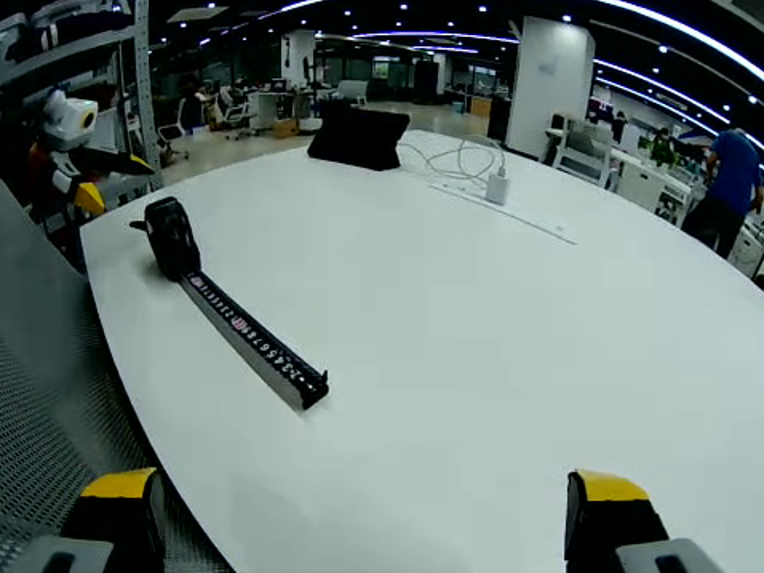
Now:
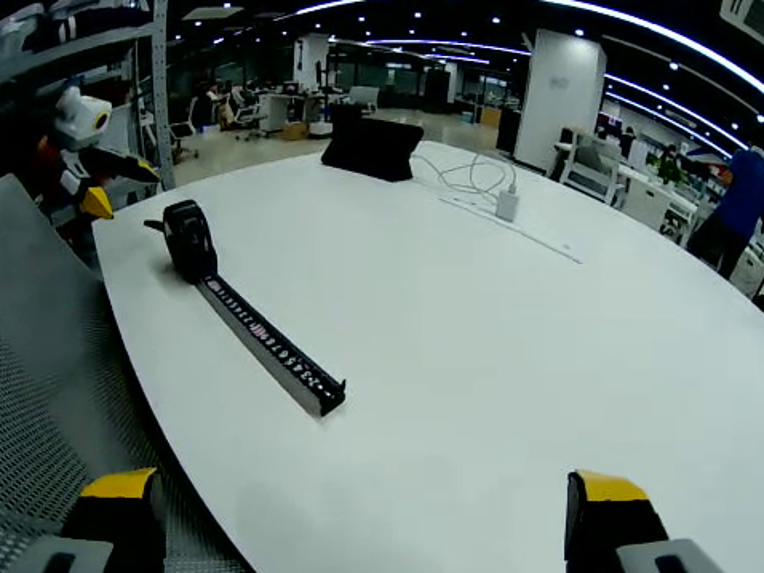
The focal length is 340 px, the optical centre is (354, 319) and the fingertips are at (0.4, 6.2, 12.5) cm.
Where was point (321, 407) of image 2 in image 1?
[303, 399]
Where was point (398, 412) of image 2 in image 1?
[385, 402]
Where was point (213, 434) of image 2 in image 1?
[195, 432]
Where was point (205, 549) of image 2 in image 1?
[196, 552]
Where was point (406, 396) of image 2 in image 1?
[394, 386]
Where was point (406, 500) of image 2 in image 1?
[395, 494]
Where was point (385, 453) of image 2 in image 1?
[372, 446]
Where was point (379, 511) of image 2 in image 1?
[367, 507]
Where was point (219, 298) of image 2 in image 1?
[201, 294]
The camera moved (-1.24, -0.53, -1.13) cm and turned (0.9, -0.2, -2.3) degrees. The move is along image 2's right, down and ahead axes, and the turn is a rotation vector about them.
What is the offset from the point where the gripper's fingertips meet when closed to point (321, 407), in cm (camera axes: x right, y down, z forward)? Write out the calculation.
Match in image 1: (303, 399)
Lens distortion: small
Corrected for the turn = (303, 399) rotated by (-0.9, 0.2, 2.3) degrees = (301, 403)
Parallax in x = 301 - 321 = -20 px
Pixels from centre = 301 - 354 = -53 px
Depth = (focal length * move right - pixels from centre * move ahead) / parallax = (340 * (-1.24) - (-53) * (-1.13)) / (-20) = (-421.6 - 59.89) / (-20) = -481.49 / (-20) = 24.1 cm
Right of the camera ~ -2.4 cm
Down from the camera ~ 6.4 cm
From the fingertips = (right, down, depth) - fingertips = (-2.4, 6.4, 24.1) - (0.4, 6.2, 12.5) = (-2.8, 0.2, 11.6) cm
Is that point where the fingertips would close? no
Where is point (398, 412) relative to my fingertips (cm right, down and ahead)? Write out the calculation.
Match in image 1: (385, 402)
Lens distortion: too large to triangulate
Estimated depth ~ 25.3 cm
Right of the camera ~ 3.4 cm
Down from the camera ~ 7.2 cm
From the fingertips = (right, down, depth) - fingertips = (3.4, 7.2, 25.3) - (0.4, 6.2, 12.5) = (3.0, 1.0, 12.8) cm
Is that point where the fingertips would close? no
